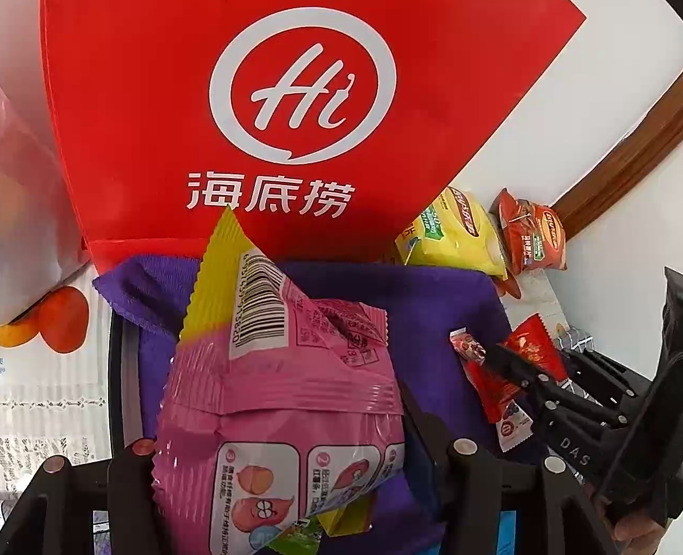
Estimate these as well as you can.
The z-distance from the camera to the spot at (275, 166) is six inches.
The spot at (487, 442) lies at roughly ten inches from the camera.
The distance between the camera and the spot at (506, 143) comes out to fourteen inches.
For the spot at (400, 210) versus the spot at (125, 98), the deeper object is the spot at (400, 210).
